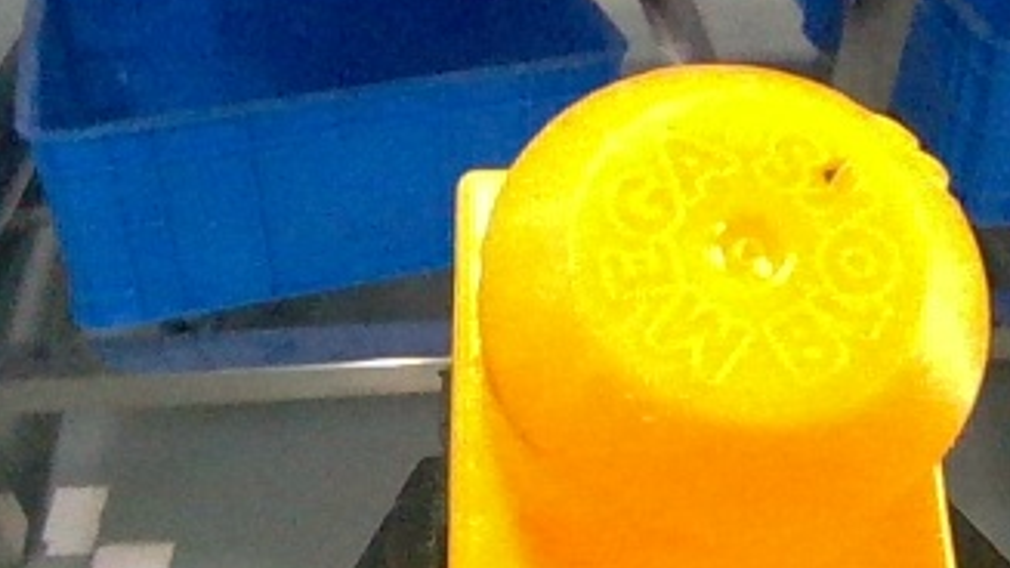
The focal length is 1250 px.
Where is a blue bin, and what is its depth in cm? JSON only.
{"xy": [288, 168], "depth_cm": 89.6}
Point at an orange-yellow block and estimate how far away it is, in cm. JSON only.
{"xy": [721, 279], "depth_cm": 6.6}
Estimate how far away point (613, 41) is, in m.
0.940
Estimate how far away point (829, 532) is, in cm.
7.2
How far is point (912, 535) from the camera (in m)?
0.078
